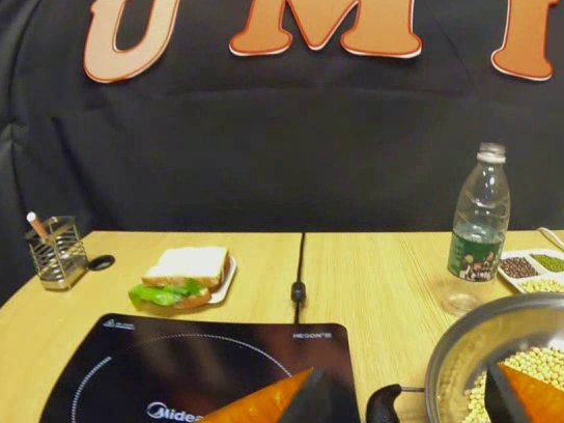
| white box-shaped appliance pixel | Not in the image. |
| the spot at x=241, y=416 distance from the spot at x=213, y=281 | 33.7 cm. |
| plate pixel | x=223, y=287 |
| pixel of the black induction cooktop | x=150, y=369 |
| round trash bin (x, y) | No round trash bin visible. |
